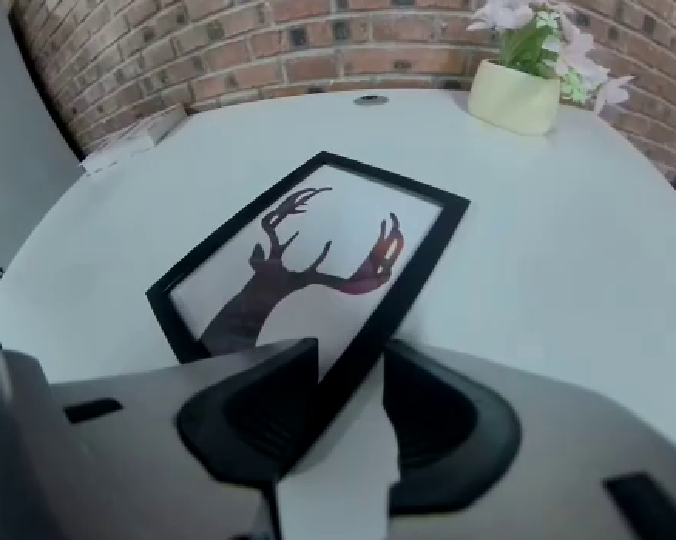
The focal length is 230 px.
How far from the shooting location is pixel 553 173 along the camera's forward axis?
0.601 feet

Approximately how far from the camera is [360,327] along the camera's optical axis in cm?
14.2

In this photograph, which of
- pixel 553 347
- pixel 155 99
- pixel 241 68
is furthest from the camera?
pixel 155 99

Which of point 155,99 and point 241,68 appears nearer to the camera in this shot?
point 241,68

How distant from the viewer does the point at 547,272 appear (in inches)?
5.35

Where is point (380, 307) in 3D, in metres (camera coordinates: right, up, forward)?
(0.027, -0.024, 0.147)

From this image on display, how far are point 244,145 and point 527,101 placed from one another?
1.267ft

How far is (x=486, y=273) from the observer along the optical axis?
14.6 cm

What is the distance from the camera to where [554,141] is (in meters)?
0.21

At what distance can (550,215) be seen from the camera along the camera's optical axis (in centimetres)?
15.9

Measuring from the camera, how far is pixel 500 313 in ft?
0.43

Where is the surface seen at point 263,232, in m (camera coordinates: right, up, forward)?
(-0.064, 0.031, 0.191)

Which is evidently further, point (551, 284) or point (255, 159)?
point (255, 159)

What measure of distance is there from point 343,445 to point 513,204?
0.730ft

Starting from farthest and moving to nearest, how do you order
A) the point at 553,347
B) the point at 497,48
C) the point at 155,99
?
the point at 155,99 > the point at 497,48 > the point at 553,347

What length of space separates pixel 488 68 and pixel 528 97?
0.219 feet

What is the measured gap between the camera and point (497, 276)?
143mm

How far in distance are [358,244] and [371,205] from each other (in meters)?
0.04

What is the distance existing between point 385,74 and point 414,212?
1.184ft

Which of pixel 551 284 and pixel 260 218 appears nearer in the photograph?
pixel 551 284

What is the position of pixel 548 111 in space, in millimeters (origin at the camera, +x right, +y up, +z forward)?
(267, 188, 182)

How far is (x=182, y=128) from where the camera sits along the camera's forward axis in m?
0.40

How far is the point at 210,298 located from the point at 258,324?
0.05 m
